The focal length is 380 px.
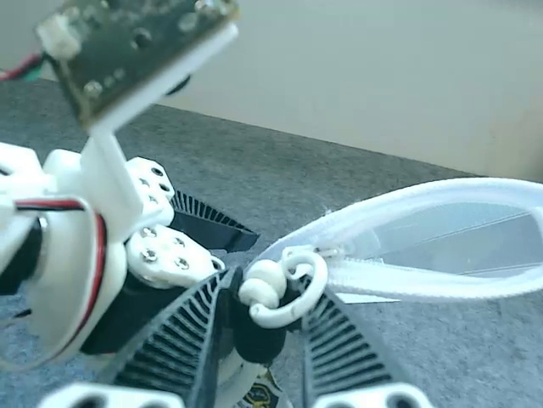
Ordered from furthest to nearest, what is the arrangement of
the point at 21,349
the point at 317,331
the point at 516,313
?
the point at 516,313 → the point at 21,349 → the point at 317,331

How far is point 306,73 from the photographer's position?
1.571 ft

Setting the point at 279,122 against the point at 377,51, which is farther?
the point at 279,122

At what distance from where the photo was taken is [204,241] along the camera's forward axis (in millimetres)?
189

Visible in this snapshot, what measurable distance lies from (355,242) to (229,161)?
33.5cm

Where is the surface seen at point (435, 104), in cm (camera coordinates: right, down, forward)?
(19.1, -12.4, 47.5)

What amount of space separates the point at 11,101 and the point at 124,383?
21.47 inches

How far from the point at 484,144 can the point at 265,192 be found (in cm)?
29.5

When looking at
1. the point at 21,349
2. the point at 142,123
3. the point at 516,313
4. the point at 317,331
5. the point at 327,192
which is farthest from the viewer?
the point at 142,123

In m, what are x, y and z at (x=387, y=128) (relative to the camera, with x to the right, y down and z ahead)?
(0.140, -0.100, 0.505)

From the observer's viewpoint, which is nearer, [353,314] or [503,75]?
[353,314]

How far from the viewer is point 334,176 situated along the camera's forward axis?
0.466 meters

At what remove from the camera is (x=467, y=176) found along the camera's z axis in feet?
1.698

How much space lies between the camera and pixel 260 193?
16.64 inches

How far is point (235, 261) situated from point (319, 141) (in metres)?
0.244

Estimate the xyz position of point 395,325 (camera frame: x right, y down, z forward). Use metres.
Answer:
(0.095, 0.100, 0.317)

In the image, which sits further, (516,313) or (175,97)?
(175,97)

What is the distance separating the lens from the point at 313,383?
0.263ft

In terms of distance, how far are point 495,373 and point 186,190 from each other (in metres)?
0.324

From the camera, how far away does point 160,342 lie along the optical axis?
92 millimetres

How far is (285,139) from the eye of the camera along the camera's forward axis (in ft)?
1.684

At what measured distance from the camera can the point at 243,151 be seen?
478 mm

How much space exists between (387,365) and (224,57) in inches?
18.44
